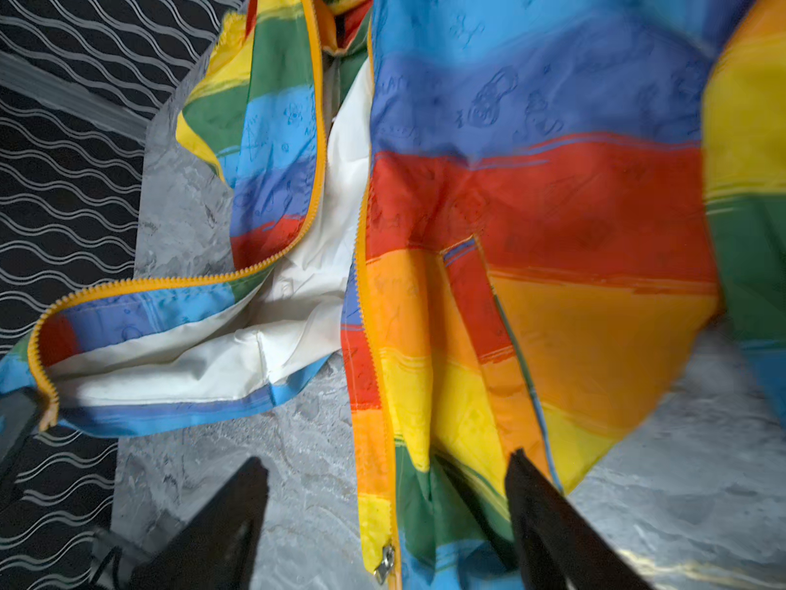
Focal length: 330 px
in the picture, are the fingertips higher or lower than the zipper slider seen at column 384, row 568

Higher.

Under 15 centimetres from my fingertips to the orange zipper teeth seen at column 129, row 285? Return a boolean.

False

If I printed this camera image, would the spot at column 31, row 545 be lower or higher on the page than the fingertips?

Lower.

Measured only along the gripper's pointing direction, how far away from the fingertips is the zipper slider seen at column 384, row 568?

Around 57 millimetres.

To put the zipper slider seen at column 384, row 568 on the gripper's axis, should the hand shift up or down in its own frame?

Down.

